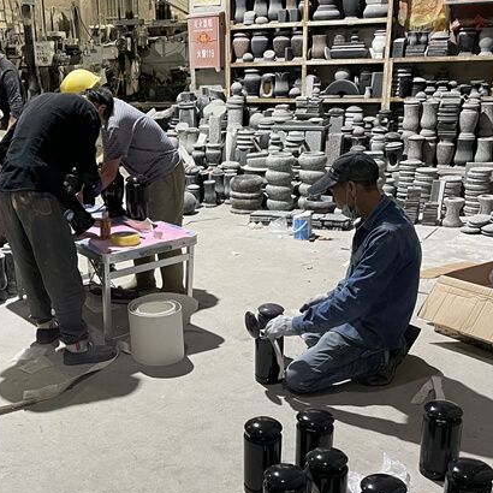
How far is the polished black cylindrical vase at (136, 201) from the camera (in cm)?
527.7
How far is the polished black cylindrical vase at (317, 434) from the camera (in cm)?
314.6
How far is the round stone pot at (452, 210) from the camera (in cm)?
748.8
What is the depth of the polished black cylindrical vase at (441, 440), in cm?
317.6
